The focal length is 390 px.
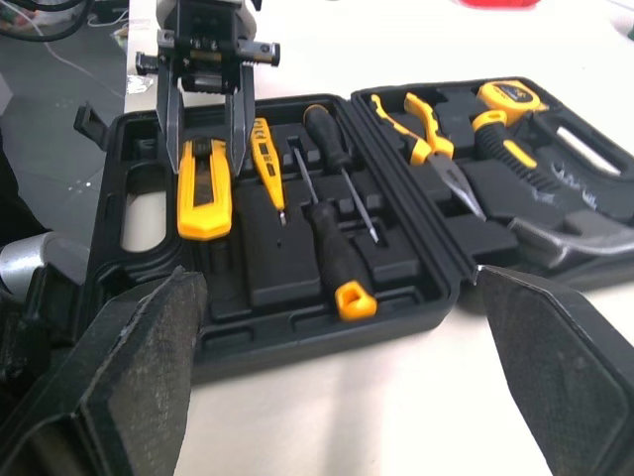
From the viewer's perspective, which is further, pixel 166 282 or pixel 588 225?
pixel 588 225

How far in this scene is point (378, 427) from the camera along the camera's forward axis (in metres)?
0.181

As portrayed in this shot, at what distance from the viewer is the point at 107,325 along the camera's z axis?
0.213ft

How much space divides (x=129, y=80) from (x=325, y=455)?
1.314ft

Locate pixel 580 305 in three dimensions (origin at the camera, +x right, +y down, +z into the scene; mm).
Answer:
(46, 12, 67)

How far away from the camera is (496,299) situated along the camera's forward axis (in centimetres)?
9.0

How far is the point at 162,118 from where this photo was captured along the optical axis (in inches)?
9.37

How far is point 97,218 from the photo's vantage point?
0.763 ft

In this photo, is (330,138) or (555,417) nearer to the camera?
(555,417)

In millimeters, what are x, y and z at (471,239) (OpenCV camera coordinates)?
(93, 0, 233)

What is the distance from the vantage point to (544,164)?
287 millimetres

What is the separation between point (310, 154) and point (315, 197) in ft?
0.165

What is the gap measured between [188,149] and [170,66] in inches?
1.99

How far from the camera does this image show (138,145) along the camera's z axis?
0.314 meters

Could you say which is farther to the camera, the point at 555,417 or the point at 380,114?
the point at 380,114

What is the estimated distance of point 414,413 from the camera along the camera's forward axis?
0.186 m

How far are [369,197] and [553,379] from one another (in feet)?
0.668

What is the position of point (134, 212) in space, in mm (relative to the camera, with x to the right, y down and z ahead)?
(-124, -18, 265)

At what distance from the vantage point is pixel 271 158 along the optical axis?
0.958ft

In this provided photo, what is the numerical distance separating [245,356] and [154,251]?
8.6cm

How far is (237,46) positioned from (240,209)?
0.102 meters

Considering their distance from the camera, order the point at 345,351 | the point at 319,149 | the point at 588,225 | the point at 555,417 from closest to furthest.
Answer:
the point at 555,417 < the point at 345,351 < the point at 588,225 < the point at 319,149

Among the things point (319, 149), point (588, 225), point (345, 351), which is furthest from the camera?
point (319, 149)
